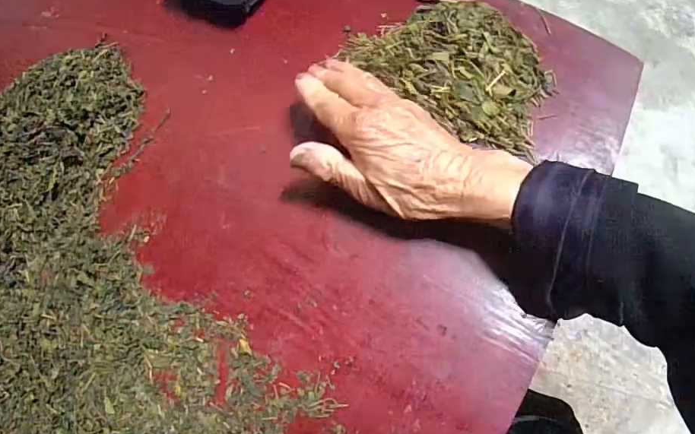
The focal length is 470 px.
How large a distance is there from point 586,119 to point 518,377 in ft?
0.669

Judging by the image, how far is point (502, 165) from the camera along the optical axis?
276 mm

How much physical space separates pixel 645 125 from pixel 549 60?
83.7 centimetres

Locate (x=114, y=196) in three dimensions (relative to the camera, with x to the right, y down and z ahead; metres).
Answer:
(-0.189, -0.023, 0.349)

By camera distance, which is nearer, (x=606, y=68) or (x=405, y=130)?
(x=405, y=130)

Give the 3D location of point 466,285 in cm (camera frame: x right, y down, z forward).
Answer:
(7.8, 4.4, 29.9)

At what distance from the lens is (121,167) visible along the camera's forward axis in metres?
0.357

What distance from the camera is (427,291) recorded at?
29.9cm

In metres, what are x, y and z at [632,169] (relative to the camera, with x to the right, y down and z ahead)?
(0.660, -0.137, 0.954)

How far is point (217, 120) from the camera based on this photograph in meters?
0.362

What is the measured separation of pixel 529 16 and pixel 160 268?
0.365m

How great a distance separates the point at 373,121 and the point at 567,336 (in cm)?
72.1

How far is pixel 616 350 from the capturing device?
77.5 cm

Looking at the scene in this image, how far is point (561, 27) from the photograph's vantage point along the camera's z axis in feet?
1.170

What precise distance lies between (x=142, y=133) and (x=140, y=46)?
10.2cm

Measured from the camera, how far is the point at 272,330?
30.3 centimetres

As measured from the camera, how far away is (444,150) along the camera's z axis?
27.8 cm

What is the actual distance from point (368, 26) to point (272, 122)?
0.116m

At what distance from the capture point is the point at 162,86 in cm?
38.1
